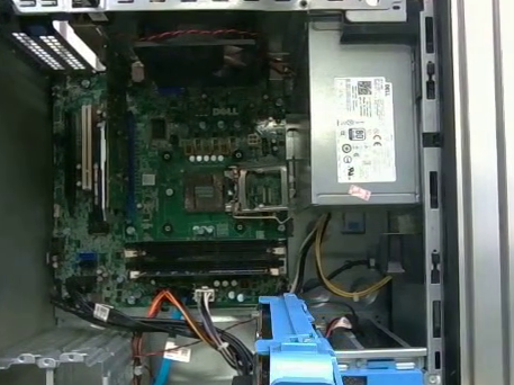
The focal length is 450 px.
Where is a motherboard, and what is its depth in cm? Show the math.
Position in the image: (172, 178)
Endpoints: (54, 189), (289, 195)
Span in pixels = sqrt((289 - 54)^2 + (195 - 189)^2) = 235 px
True span ≈ 24.3 cm
Depth = focal length * true span / span in pixels = 450 * 24.3 / 235 = 46.5 cm
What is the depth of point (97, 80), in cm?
46.5
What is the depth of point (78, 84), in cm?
46.4
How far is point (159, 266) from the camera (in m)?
0.454
